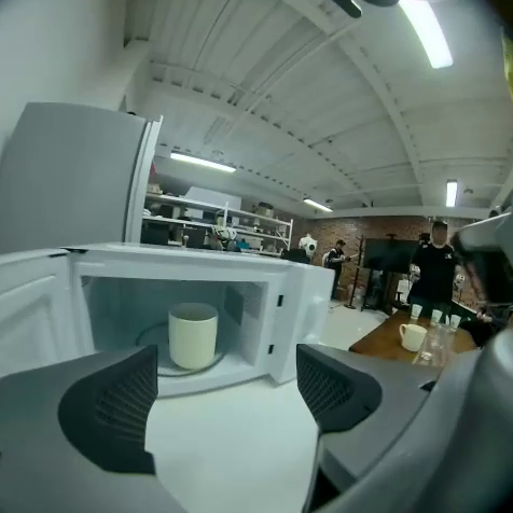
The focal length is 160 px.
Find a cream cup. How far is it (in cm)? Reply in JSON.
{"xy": [192, 335], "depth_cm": 24.8}
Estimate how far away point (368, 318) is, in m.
2.767
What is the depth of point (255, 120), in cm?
180.9
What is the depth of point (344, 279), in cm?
438.4
